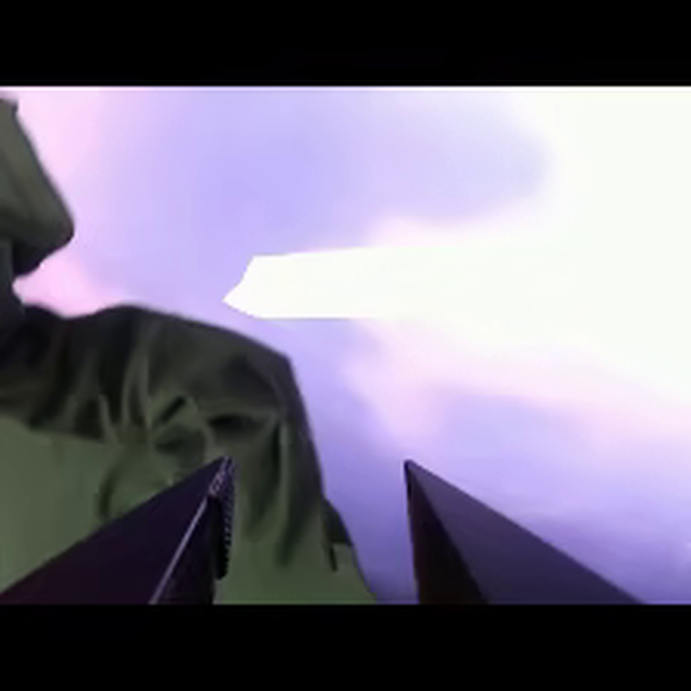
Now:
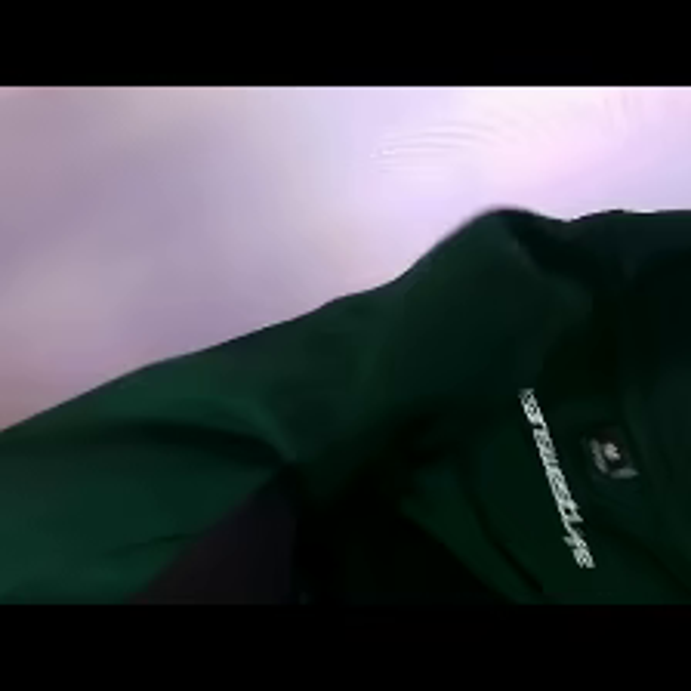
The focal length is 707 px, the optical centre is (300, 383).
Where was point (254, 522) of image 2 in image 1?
on the gripper
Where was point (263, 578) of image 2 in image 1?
on the gripper
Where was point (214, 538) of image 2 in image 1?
on the gripper
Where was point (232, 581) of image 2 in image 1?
on the gripper
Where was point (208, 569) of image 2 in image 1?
on the gripper
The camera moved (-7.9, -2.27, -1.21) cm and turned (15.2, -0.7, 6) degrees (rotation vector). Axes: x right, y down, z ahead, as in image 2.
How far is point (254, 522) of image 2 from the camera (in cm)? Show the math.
Match in image 1: it moves with the camera, so can't triangulate
Depth by eye ≈ 12.4 cm
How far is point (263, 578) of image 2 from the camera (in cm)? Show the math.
Match in image 1: it moves with the camera, so can't triangulate
Depth by eye ≈ 10.5 cm
